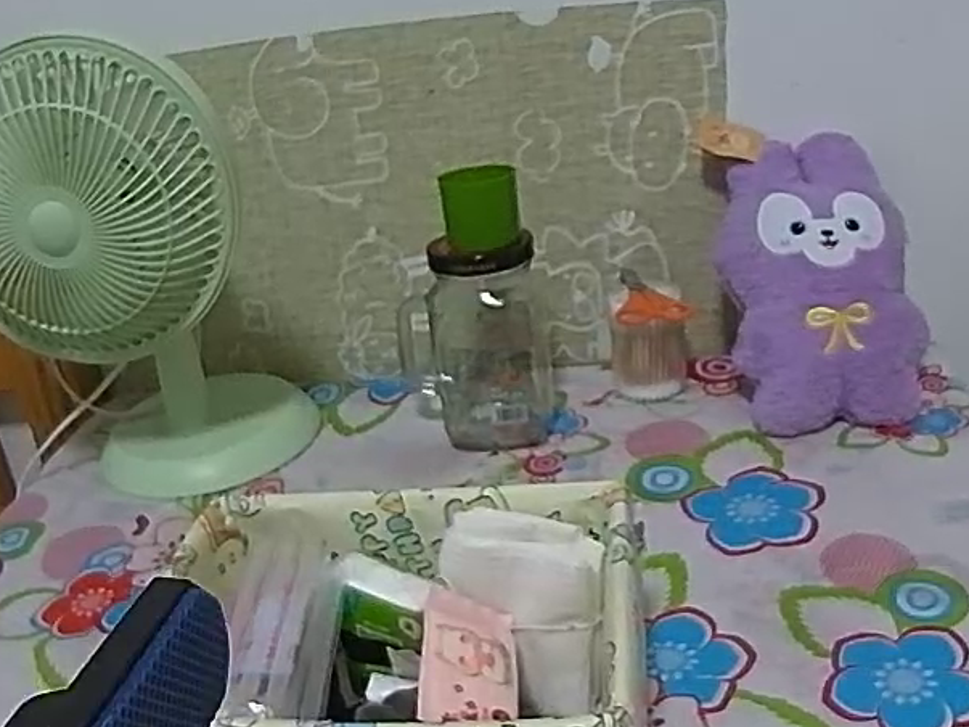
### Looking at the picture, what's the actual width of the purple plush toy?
approximately 4.6 inches

